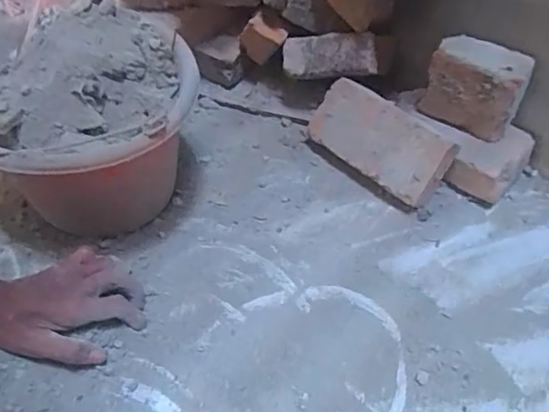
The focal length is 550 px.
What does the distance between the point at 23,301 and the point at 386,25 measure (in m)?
0.53

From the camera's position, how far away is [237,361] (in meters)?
0.53

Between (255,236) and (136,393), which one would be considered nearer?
(136,393)

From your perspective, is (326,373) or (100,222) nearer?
(326,373)

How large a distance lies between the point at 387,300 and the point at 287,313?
0.354ft

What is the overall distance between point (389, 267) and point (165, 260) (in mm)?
248

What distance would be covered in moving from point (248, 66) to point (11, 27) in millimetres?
283

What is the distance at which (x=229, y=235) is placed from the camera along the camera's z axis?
24.84 inches

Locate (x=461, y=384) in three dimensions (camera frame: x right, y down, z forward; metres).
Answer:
(0.183, 0.175, 0.512)

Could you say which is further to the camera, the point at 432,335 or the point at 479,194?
the point at 479,194

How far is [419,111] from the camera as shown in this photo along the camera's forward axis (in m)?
0.69

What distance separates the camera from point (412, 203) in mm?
639

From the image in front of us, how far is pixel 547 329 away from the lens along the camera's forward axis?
21.88 inches

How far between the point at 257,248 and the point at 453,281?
0.22 metres

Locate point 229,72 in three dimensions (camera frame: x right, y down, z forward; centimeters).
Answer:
(-5.7, -17.5, 75.1)

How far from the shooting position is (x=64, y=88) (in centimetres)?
52.9

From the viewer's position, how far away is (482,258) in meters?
0.61

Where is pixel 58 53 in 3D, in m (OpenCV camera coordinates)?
(-0.203, -0.141, 0.545)

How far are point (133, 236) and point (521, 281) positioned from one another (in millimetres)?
433

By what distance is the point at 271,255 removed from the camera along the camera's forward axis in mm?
613

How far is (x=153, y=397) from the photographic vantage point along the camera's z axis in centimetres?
50.8
